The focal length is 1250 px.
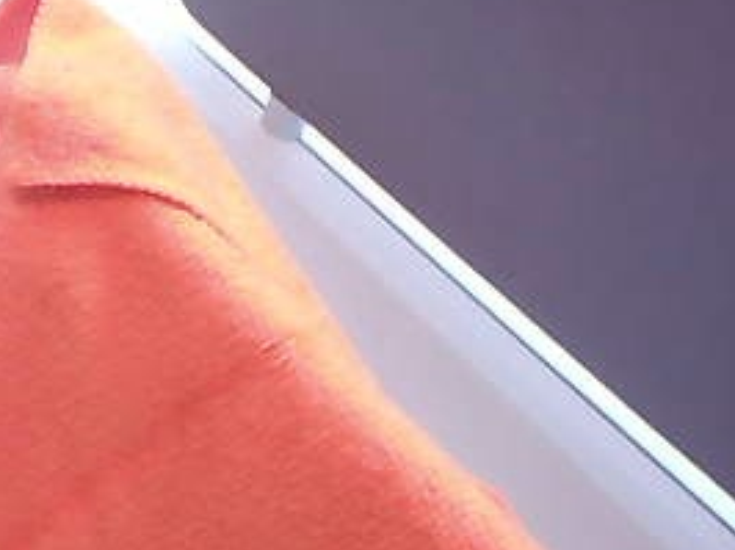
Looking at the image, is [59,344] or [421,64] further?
[421,64]

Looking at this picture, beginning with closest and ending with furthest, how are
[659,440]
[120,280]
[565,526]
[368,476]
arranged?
[368,476], [120,280], [565,526], [659,440]

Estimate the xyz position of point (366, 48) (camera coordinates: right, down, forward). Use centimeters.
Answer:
(-0.1, -10.4, 57.7)

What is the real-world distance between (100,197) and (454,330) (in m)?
0.35

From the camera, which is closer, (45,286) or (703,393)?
(45,286)

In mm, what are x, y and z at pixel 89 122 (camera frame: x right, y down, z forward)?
(-58, -32, 259)

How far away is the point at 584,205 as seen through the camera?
530 millimetres

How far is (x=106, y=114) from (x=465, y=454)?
0.31m

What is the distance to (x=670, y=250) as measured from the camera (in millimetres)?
511

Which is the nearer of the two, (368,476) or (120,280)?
(368,476)

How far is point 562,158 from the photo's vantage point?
1.734 ft

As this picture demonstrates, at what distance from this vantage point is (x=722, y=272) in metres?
0.50

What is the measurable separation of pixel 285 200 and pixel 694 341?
20.1 centimetres

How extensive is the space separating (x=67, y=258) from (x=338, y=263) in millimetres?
338

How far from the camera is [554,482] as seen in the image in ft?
1.77

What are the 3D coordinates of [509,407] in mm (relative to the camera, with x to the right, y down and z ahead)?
(62, 58, 563)

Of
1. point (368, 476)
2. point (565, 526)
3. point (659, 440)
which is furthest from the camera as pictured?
point (659, 440)

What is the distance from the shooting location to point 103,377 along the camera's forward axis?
10.04 inches

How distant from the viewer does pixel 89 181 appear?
25.1 cm

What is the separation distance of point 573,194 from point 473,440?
11.1cm

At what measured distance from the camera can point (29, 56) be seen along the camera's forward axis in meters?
0.27

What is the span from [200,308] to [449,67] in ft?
1.08

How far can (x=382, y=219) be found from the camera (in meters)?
0.62
